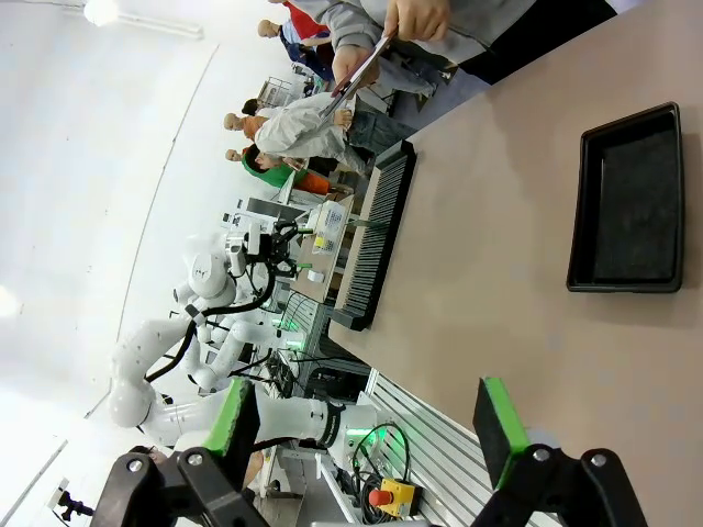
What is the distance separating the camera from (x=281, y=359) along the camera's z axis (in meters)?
2.308

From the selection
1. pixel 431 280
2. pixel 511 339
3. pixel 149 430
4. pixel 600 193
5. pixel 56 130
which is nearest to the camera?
pixel 600 193

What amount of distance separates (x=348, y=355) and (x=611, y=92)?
6.571ft

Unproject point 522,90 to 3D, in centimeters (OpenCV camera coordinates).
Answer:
(28.6, -30.8, 57.8)

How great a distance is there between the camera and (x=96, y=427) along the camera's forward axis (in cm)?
351.9

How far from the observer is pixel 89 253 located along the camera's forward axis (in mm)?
4308

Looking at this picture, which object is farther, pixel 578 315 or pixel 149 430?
pixel 149 430

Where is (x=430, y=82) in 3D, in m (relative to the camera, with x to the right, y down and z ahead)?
(0.613, -1.512, 2.867)

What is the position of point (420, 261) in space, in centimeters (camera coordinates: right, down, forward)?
(13.4, -2.1, 78.0)

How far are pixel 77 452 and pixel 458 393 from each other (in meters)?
3.988

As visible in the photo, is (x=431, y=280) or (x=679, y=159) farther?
(x=431, y=280)

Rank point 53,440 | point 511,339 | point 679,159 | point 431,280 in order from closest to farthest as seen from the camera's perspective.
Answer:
1. point 679,159
2. point 511,339
3. point 431,280
4. point 53,440

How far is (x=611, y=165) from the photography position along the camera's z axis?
363 millimetres

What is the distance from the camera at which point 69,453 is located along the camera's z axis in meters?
2.796

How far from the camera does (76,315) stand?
4299mm

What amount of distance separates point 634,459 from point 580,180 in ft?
0.976

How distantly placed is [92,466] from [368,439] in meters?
3.345

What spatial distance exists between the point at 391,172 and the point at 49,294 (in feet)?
16.911

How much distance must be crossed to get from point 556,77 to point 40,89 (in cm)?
602.1

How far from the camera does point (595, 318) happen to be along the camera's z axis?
0.354 meters

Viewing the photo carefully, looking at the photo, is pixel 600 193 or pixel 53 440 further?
pixel 53 440

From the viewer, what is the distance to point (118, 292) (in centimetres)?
452.5

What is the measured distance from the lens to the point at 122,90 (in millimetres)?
4229
